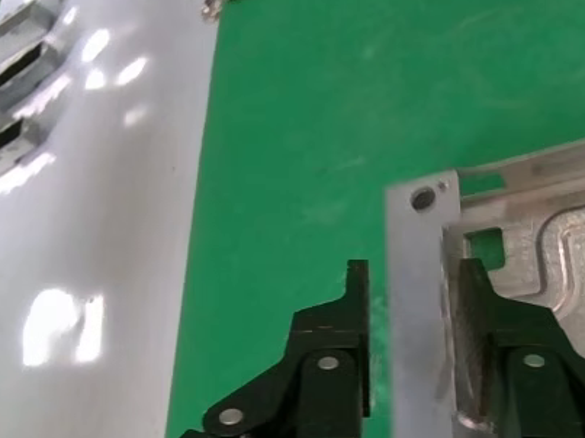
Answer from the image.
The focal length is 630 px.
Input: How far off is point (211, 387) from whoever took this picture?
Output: roughly 9.6 inches
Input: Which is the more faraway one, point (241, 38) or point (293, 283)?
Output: point (241, 38)
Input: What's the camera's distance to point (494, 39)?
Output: roughly 9.3 inches
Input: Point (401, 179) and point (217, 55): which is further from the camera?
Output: point (217, 55)
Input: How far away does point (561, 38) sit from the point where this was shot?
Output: roughly 8.7 inches
